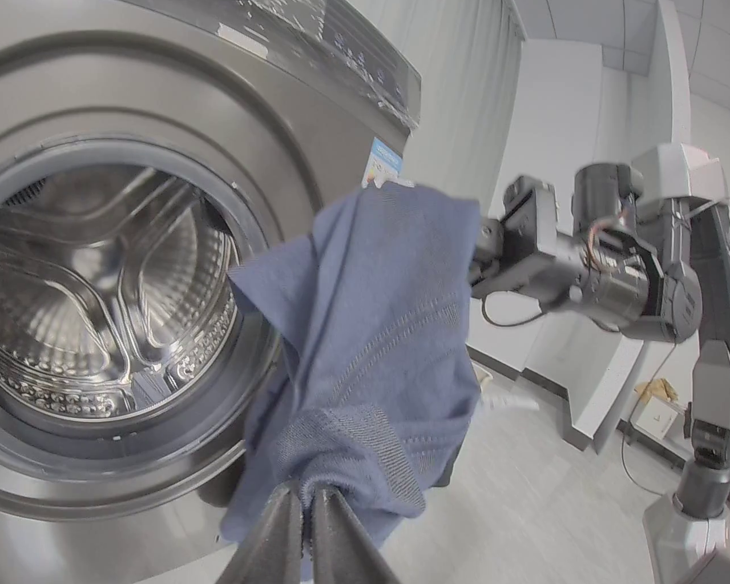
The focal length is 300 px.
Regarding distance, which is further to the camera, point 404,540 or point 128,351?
point 404,540

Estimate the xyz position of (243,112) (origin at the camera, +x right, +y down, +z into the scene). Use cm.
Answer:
(-9.2, -15.1, 21.1)

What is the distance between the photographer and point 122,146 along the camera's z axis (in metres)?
0.15

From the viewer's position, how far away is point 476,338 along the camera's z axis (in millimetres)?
2418

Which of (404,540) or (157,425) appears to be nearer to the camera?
(157,425)

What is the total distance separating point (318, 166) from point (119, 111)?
18.2 centimetres

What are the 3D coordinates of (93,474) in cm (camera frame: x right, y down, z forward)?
(-26.4, 18.0, 18.0)

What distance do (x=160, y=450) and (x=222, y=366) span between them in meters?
0.13

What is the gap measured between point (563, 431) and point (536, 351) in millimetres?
863

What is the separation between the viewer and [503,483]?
2.963ft

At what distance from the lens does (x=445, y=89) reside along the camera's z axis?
1.40 m

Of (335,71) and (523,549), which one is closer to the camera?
(335,71)

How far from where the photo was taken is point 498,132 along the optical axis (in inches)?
82.92

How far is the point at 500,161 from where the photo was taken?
7.562 feet

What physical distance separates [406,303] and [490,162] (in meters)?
2.41

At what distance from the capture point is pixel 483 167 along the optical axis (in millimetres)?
2051

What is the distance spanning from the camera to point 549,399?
2.05 metres

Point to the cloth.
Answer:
[380,337]
